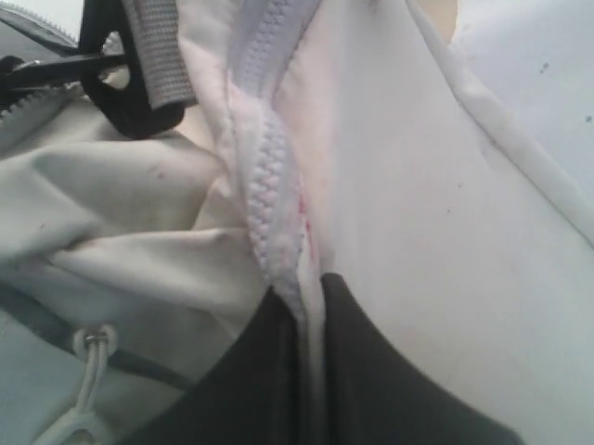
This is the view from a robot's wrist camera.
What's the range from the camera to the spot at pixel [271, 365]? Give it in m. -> Along the camera's viewing axis, the spot at pixel [271, 365] is 0.078 m out.
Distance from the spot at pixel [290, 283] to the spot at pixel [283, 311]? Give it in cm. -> As the crow flies, the spot at pixel [283, 311] to the spot at pixel [290, 283] is 1.0 cm.
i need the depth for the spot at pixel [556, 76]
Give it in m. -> Measured from the camera, the spot at pixel [556, 76] is 0.471 m away.
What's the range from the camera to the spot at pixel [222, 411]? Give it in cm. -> The camera sees the spot at pixel [222, 411] at a depth of 6.5 cm.
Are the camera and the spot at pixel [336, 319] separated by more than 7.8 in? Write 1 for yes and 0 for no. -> 0
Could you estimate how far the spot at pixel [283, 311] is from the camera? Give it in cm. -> The spot at pixel [283, 311] has a depth from the camera of 9.9 cm.
